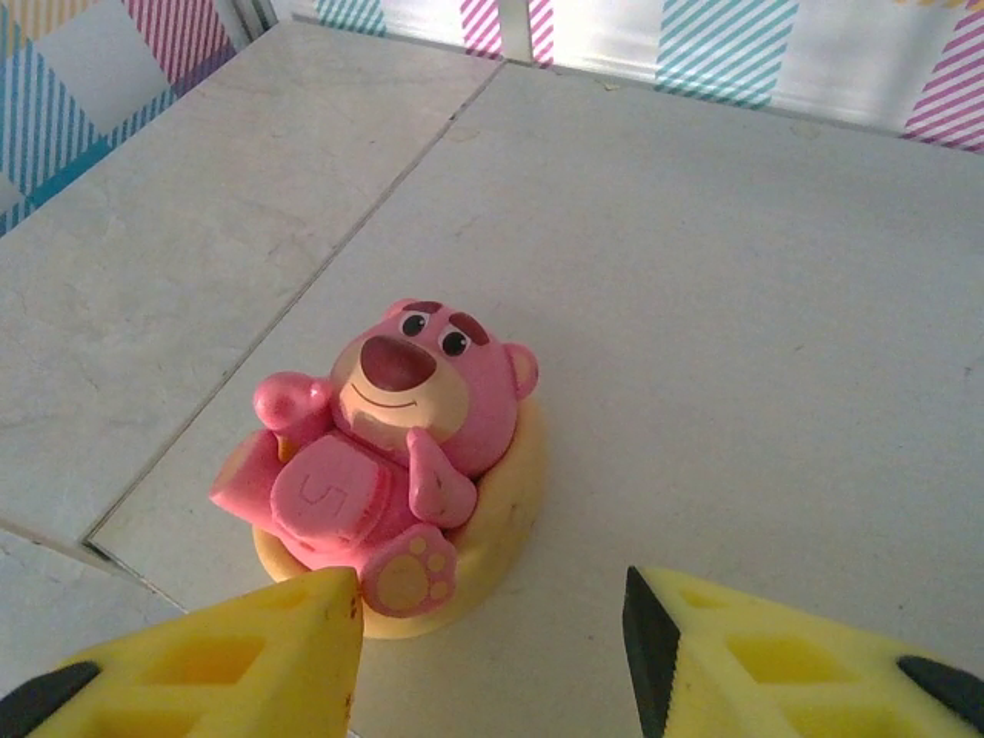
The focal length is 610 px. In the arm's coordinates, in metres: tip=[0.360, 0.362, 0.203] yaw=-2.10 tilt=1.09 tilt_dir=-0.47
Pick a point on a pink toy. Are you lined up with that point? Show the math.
Pink toy: at (371, 454)
Spot straight below the gripper: (543, 725)
Error right in the picture ≈ -0.020 m
Error up in the picture ≈ 0.022 m
Picture right, in the arm's axes = (cos(yaw), sin(yaw)) = (cos(-2.10), sin(-2.10)) = (-0.505, -0.863)
Picture up, in the arm's axes = (-sin(yaw), cos(yaw)) = (0.863, -0.505)
Move = error right × picture right + error up × picture up = -0.020 × (-0.505, -0.863) + 0.022 × (0.863, -0.505) = (0.029, 0.006) m
New position = tip + move = (0.360, 0.362) + (0.029, 0.006) = (0.389, 0.368) m
Length of the move = √(0.029² + 0.006²) = 0.030 m
Lined up (within 0.02 m)? 0.030 ≥ 0.02, so no
